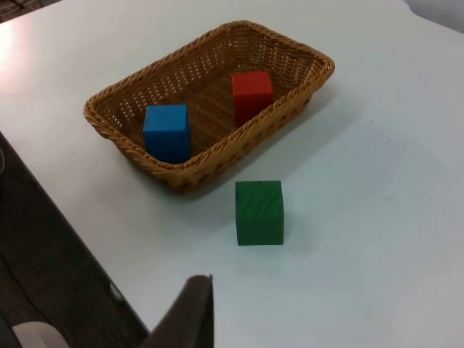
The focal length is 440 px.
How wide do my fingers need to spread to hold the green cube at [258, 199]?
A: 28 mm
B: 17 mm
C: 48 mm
C
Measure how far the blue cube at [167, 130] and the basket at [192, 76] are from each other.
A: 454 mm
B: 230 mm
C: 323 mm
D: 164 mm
D
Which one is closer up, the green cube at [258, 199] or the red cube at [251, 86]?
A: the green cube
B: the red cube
A
